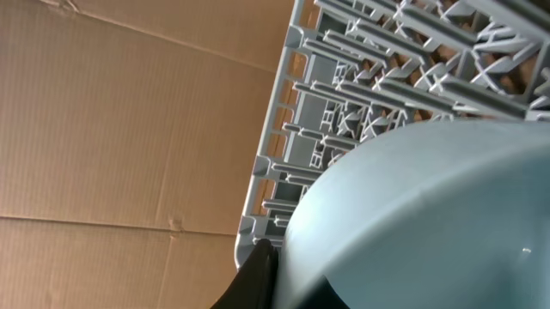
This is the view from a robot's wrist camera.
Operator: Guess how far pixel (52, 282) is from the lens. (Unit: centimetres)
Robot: 54.8 centimetres
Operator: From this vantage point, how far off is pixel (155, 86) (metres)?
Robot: 0.528 metres
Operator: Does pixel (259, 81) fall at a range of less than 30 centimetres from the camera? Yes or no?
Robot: no
